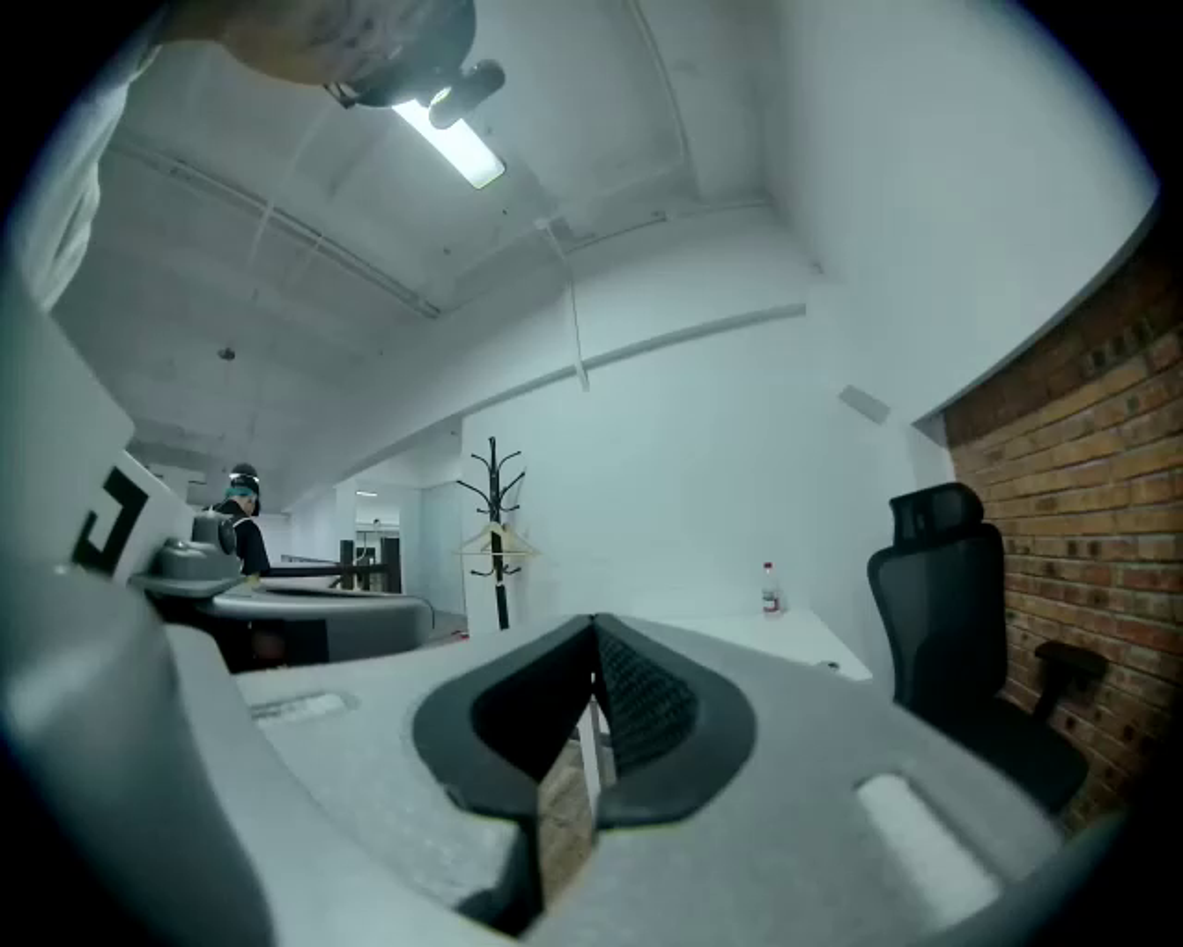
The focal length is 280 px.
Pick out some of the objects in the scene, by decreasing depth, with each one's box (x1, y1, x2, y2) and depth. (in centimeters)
- black coat rack: [458, 437, 525, 631]; 144.9 cm
- wooden clothes hanger: [457, 522, 542, 557]; 141.9 cm
- clear plastic bottle: [762, 562, 782, 616]; 93.4 cm

